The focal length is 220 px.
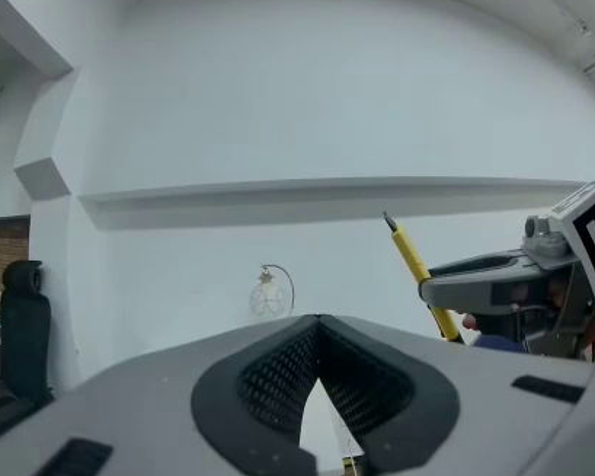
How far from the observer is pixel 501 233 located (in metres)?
0.917

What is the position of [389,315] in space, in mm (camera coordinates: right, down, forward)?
(406, 358, 926)

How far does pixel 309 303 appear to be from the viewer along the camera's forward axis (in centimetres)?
94.3

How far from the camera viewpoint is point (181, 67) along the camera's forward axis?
0.854 m

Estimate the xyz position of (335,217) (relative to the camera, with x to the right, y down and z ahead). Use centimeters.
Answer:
(16.7, -8.9, 95.6)

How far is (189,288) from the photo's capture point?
3.174ft

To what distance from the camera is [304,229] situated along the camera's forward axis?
0.960 meters

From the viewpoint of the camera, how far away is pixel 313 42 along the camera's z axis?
82.2 cm

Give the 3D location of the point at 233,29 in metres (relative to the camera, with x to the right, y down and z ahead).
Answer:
(-0.373, -1.091, 0.853)

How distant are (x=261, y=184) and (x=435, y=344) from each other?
84.4 centimetres

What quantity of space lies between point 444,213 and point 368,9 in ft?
4.077

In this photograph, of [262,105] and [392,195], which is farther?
[392,195]

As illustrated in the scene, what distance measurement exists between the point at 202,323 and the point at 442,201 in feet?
4.212

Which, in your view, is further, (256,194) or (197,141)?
(256,194)

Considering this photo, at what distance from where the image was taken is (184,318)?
961 mm

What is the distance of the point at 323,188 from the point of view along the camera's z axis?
0.951 meters

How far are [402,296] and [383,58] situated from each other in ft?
3.761

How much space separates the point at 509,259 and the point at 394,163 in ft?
2.397

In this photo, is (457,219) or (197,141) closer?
(197,141)

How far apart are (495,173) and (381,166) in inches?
23.42

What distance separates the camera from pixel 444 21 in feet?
2.596
